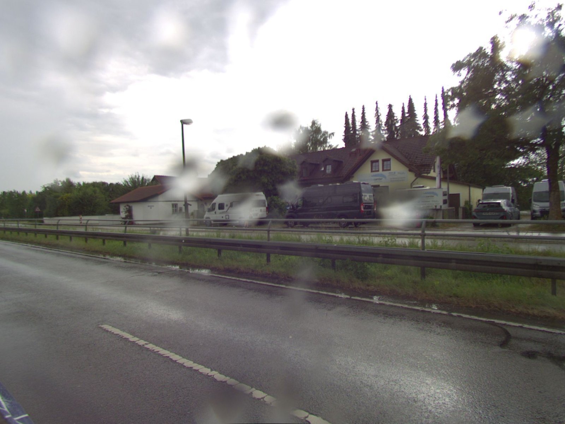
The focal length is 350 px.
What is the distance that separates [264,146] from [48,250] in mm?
20892

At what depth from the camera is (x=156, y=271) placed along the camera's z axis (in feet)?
38.0

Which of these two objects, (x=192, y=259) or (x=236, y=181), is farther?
(x=236, y=181)

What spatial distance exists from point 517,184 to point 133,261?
48000mm

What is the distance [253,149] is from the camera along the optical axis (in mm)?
32049

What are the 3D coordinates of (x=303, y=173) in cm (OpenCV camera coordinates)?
(231, -424, 4014)

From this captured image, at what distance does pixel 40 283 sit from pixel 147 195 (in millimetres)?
35685

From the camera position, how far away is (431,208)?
73.0 ft

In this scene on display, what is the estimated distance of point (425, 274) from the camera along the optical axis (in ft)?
25.4

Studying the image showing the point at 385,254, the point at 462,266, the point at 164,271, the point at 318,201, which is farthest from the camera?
the point at 318,201

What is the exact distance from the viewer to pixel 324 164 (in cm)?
3812

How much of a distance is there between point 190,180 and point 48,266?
51.8 meters

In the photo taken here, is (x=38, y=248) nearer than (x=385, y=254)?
No

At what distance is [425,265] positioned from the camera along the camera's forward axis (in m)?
6.47

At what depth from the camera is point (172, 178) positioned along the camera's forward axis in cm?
5813

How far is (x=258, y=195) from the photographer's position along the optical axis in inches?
1075

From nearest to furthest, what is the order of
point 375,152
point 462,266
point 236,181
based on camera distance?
point 462,266 → point 236,181 → point 375,152

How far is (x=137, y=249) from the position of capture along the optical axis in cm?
1347

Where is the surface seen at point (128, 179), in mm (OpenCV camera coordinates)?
(-22463, -4622, 50772)

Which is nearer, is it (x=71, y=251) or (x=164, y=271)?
(x=164, y=271)

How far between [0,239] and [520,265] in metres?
30.2

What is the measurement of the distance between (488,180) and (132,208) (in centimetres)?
4370

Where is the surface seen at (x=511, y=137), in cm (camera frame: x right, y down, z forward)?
(1128, -356, 1771)
